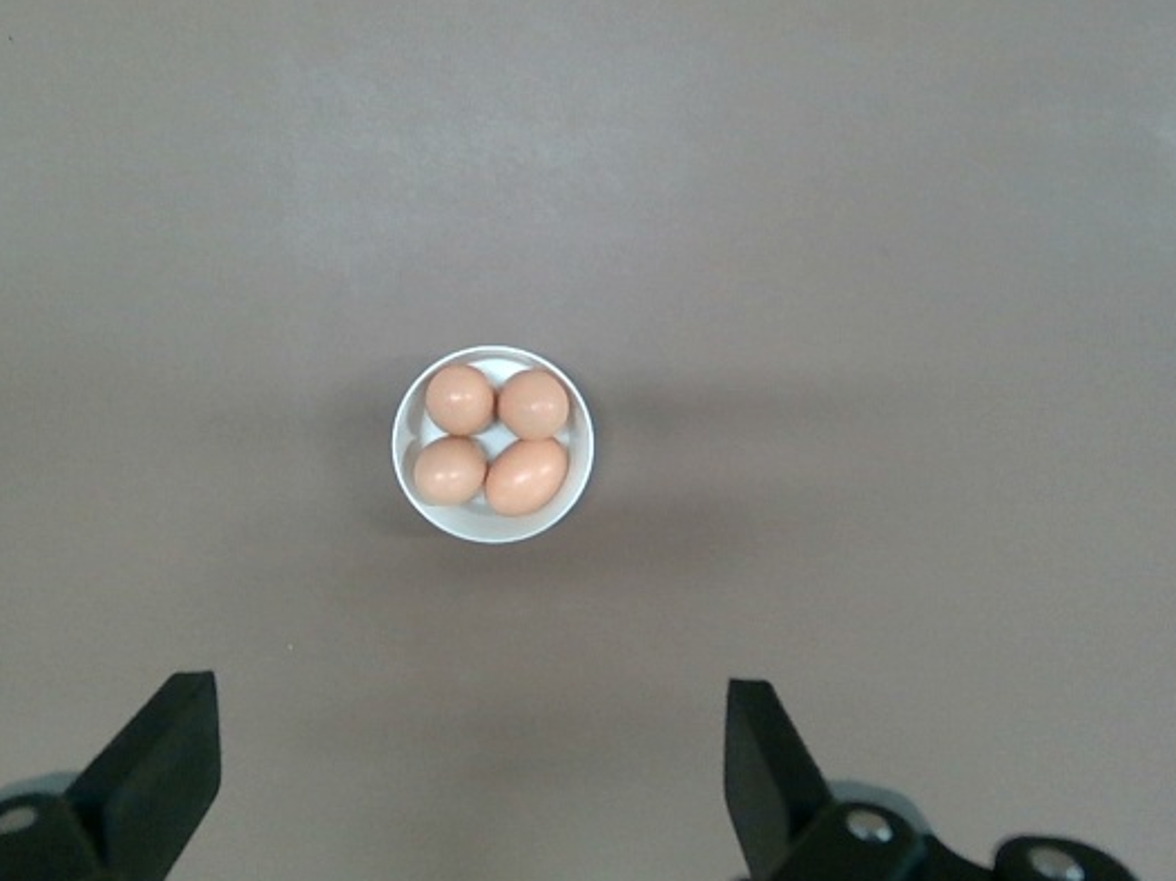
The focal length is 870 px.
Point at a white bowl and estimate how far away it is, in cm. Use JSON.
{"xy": [474, 523], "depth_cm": 52.7}
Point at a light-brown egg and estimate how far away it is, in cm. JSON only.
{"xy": [534, 407], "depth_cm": 50.3}
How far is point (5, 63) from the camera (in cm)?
52.0
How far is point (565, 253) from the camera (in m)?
0.544
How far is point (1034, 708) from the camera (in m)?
0.595
